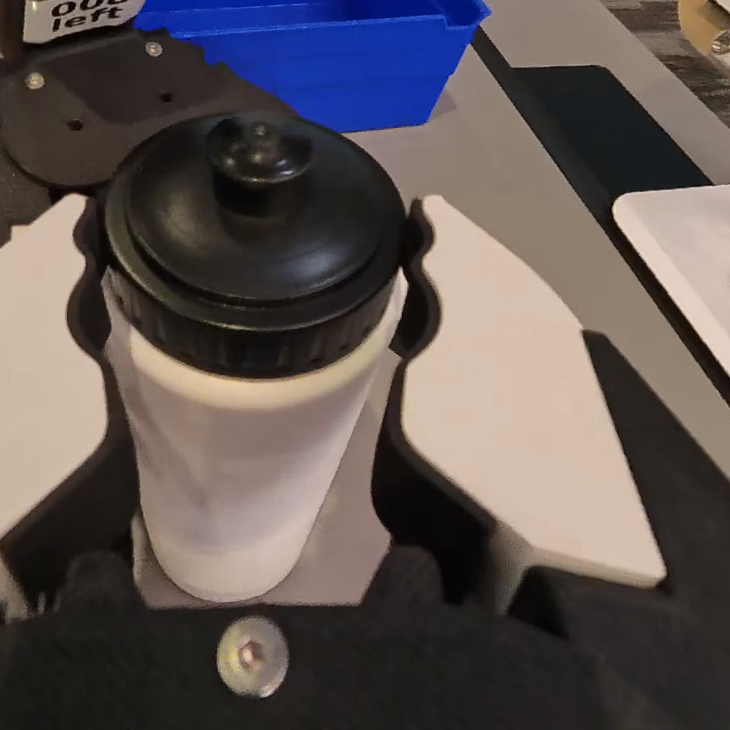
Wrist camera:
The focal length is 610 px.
<question>What depth would a depth sensor at the camera report for the spot at x=699, y=541?
A: 1.4 inches B: 6.1 inches C: 3.0 inches D: 0.7 inches</question>
<answer>C</answer>
<question>depth from camera for the spot at x=466, y=503
A: 1.4 inches B: 0.6 inches C: 2.9 inches</question>
<answer>C</answer>
<question>From the viewpoint of this shot, is the spot at x=50, y=162 under 8 inches away?
A: Yes B: No</question>
<answer>A</answer>
<question>Which is the more distant of the spot at x=244, y=451 and the spot at x=161, y=671?
A: the spot at x=161, y=671 B: the spot at x=244, y=451</question>
<answer>B</answer>
<question>Which would the camera see as farther away: the spot at x=313, y=336 or the spot at x=654, y=592?
A: the spot at x=654, y=592 B: the spot at x=313, y=336</question>
<answer>B</answer>
<question>Could you work out the distance between the spot at x=654, y=592 and the spot at x=313, y=336?
A: 4.2 inches B: 1.5 inches C: 2.5 inches D: 7.1 inches</question>
<answer>C</answer>
